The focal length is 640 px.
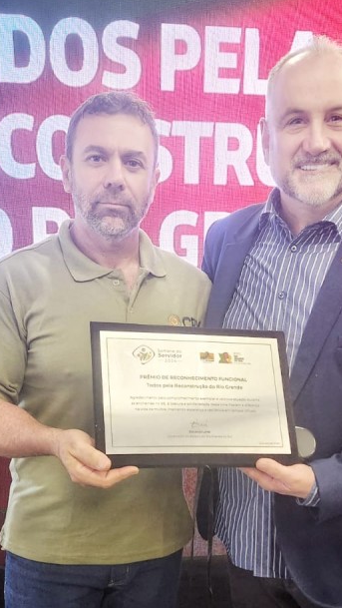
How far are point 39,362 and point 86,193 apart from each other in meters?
0.42

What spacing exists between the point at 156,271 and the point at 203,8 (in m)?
1.31

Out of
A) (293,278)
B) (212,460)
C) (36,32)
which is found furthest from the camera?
(36,32)

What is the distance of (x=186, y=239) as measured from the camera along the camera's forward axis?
8.21ft

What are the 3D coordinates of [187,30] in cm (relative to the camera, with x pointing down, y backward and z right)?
(-101, -243, 6)

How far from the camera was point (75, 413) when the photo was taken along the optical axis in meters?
1.48

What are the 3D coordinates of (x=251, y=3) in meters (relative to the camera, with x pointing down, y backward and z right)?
(-1.11, -2.45, 0.30)

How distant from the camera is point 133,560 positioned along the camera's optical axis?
1.47 metres

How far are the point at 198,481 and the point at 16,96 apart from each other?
4.99 feet

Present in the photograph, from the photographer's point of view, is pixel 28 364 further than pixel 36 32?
No

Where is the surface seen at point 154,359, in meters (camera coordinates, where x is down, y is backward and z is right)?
(0.12, -1.36, -0.04)

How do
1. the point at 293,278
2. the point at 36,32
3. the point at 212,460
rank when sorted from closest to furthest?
the point at 212,460, the point at 293,278, the point at 36,32

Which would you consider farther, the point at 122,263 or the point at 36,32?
the point at 36,32

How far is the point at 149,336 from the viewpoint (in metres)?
1.37

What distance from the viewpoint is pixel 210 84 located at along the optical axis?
2454mm

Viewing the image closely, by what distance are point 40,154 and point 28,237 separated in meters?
0.30

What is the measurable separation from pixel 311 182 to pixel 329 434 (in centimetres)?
59

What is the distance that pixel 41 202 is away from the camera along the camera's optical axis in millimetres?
2414

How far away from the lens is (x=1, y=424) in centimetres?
139

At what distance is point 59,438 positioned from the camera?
132cm

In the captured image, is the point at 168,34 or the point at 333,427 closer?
the point at 333,427

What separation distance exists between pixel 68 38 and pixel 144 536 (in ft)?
5.82

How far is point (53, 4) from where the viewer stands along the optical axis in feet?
7.75
